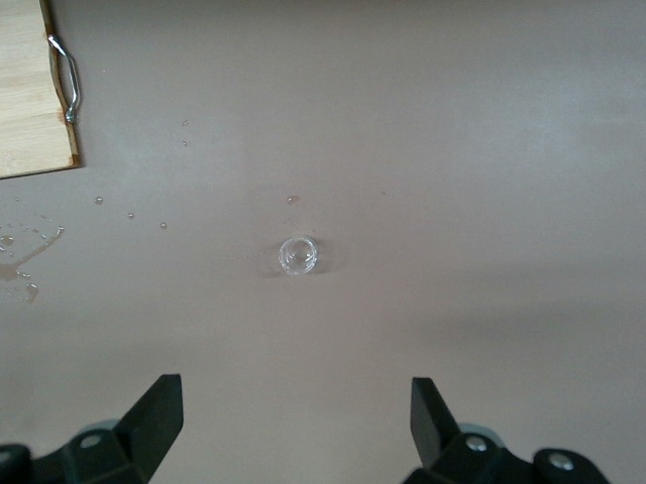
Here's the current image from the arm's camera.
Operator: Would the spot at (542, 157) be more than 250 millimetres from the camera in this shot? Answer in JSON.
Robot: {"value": true}
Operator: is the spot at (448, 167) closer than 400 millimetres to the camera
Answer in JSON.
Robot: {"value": false}
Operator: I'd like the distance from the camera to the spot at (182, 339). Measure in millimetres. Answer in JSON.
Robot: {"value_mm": 591}
